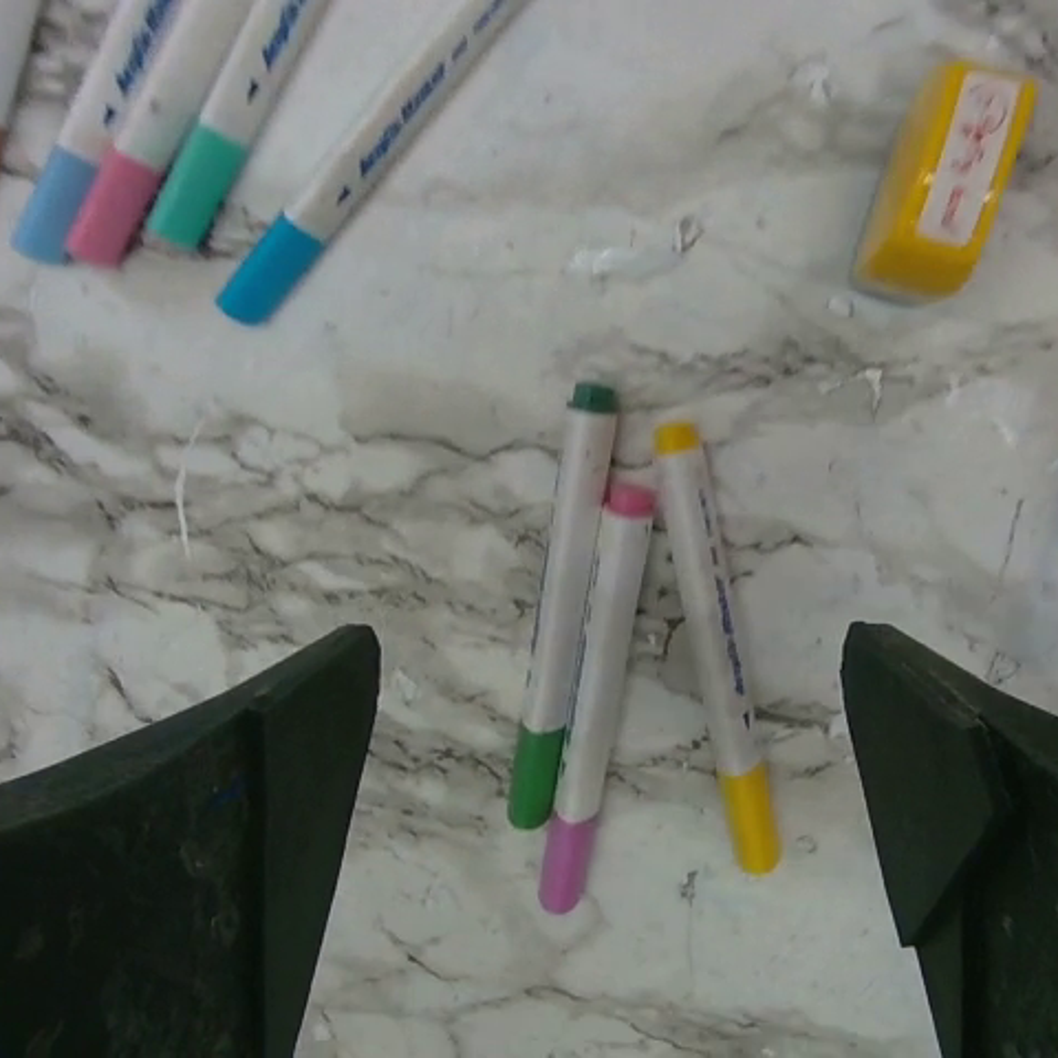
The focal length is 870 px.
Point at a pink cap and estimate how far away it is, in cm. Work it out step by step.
Pixel: (124, 188)
Edges: (89, 264), (136, 162)
Apparent span = sqrt((136 - 89)^2 + (264 - 162)^2) = 112 px
Real span ≈ 3.0 cm
Depth = focal length * real span / apparent span = 870 * 3.0 / 112 = 23.3 cm
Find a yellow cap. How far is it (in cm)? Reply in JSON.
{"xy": [746, 792], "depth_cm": 23.0}
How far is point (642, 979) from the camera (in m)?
0.26
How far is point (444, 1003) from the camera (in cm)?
26.5
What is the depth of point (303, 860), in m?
0.11
